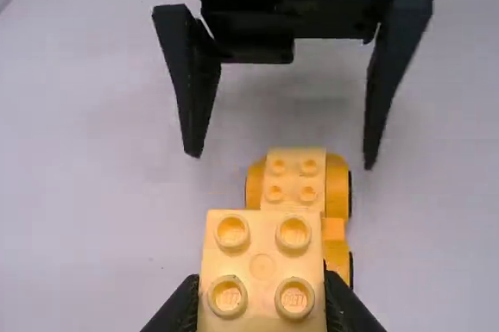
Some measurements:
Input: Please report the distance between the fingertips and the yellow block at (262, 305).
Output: Approx. 1.3 cm.
